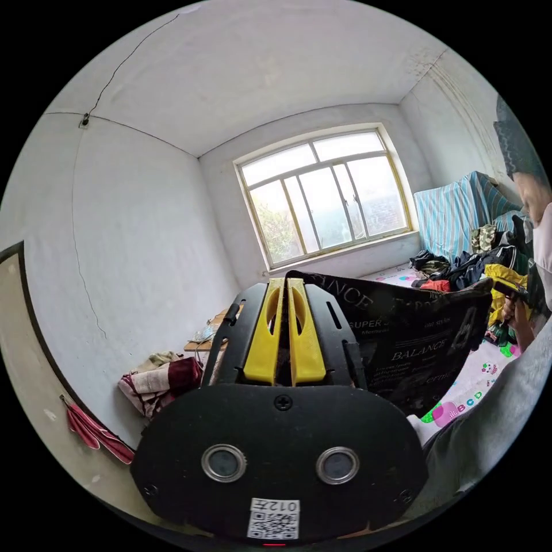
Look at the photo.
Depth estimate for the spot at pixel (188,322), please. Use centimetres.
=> The distance between the lens and the spot at pixel (188,322) is 134.2 centimetres.
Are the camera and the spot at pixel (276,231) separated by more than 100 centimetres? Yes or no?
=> yes
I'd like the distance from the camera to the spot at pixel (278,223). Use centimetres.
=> The estimated depth of the spot at pixel (278,223) from the camera is 214.1 centimetres.
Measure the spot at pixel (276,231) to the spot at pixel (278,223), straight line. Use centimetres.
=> Measured point to point, the spot at pixel (276,231) and the spot at pixel (278,223) are 10.4 centimetres apart.
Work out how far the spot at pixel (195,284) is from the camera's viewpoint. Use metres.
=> The spot at pixel (195,284) has a depth from the camera of 1.519 metres.
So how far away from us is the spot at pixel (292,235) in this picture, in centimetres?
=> The depth of the spot at pixel (292,235) is 215.9 centimetres.
